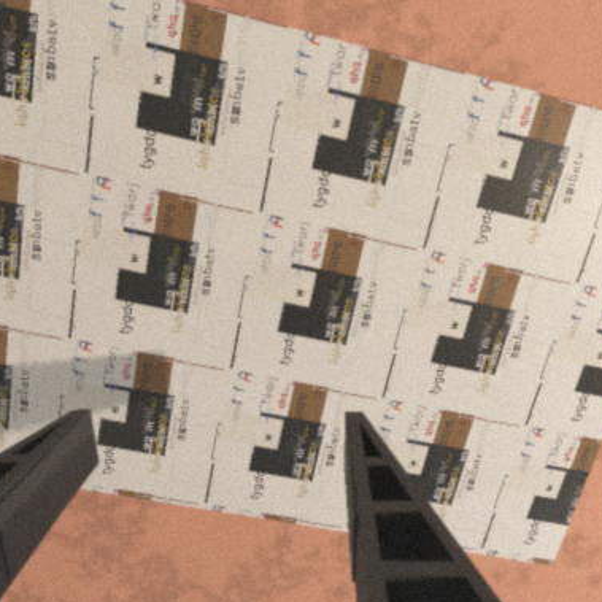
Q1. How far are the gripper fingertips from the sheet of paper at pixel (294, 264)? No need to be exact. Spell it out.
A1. Eighty-two millimetres.

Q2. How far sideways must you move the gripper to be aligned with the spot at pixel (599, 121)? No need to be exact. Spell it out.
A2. Right: one hundred forty millimetres.

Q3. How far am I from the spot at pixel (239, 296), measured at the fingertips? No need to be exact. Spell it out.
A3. Seventy-three millimetres.

